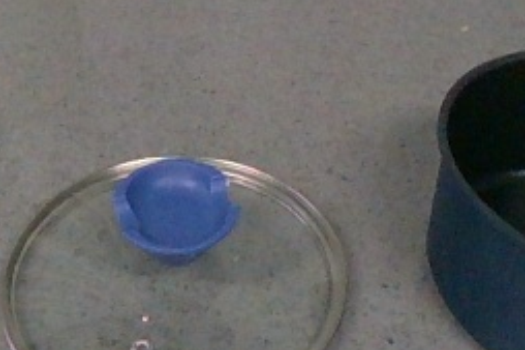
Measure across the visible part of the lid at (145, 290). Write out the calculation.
Physical span ≈ 16.5 cm
Endpoints: (7, 290), (346, 290)
Apparent span = 346 − 7 = 339 px
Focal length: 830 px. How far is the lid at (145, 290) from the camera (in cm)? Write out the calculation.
Depth = focal length × physical span ÷ apparent span = 830 × 16.5 ÷ 339 = 40.4 cm
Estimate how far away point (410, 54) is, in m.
0.59
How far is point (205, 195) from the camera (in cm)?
38.6
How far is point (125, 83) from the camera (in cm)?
55.6
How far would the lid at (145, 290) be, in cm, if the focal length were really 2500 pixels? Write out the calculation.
Depth = focal length × physical span ÷ apparent span = 2500 × 16.5 ÷ 339 = 121.7 cm
